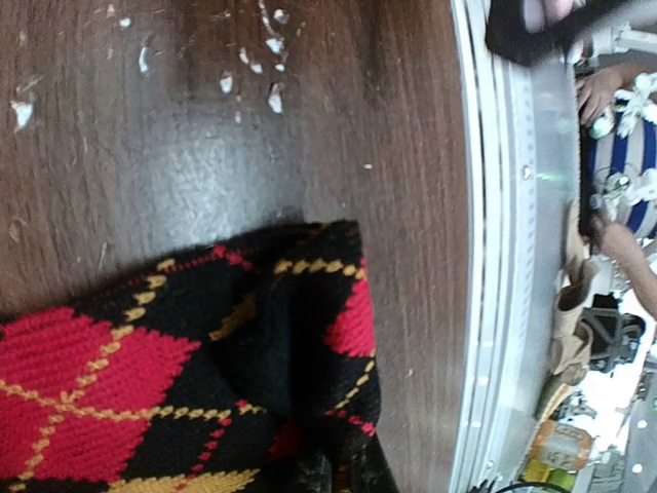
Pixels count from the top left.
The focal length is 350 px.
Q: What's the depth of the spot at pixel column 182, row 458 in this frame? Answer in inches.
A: About 2.4 inches.
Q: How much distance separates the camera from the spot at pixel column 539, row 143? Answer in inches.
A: About 10.0 inches.
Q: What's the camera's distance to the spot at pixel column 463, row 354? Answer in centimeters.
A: About 17.8 centimeters.
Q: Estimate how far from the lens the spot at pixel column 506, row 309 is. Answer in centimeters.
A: About 22.4 centimeters.
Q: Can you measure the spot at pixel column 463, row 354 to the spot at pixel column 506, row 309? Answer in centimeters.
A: About 7.1 centimeters.
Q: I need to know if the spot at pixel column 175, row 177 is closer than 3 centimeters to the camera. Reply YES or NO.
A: NO.
